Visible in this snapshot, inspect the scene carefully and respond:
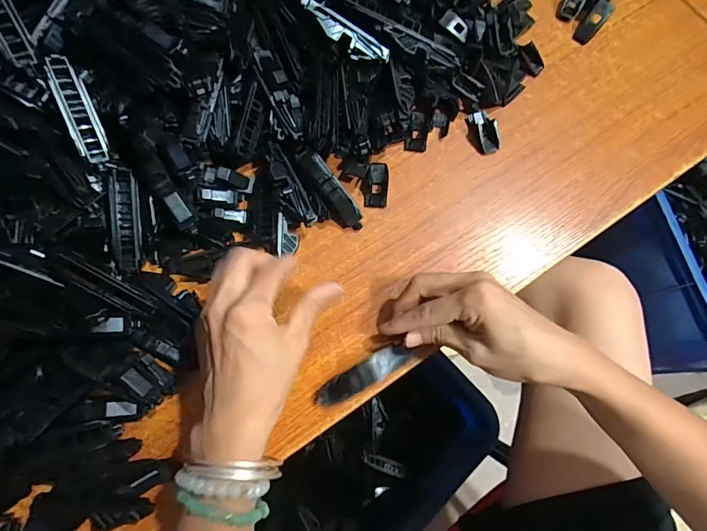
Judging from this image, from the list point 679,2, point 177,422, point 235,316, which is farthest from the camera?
point 679,2

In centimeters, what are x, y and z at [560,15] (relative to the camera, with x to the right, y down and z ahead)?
(20.8, -25.1, 42.6)

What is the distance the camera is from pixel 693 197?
2.367ft

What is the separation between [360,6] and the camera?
0.34 metres

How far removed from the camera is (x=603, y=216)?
0.37 m

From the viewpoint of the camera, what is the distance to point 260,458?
10.24 inches

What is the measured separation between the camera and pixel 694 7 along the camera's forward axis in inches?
16.94

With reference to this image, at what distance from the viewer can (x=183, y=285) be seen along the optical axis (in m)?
0.35

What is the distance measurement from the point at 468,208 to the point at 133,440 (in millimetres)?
323

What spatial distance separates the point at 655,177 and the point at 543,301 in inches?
5.78

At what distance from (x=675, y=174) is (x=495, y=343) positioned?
0.856ft

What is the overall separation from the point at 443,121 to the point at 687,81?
0.779 feet

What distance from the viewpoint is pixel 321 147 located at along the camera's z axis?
1.139 feet

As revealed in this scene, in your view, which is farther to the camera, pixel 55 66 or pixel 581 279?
pixel 581 279

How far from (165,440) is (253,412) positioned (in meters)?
0.11

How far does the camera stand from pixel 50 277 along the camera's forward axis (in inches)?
11.86

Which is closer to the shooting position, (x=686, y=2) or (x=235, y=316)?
(x=235, y=316)

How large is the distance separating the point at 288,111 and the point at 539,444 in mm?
393

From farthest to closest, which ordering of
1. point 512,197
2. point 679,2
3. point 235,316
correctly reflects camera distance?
point 679,2 → point 512,197 → point 235,316

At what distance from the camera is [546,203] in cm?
37.6

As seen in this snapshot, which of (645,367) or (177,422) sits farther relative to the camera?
(645,367)

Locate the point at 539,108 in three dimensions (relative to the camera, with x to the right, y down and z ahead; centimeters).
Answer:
(17.5, -14.7, 39.9)

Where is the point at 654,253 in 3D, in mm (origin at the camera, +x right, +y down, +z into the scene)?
(520, -21, 731)
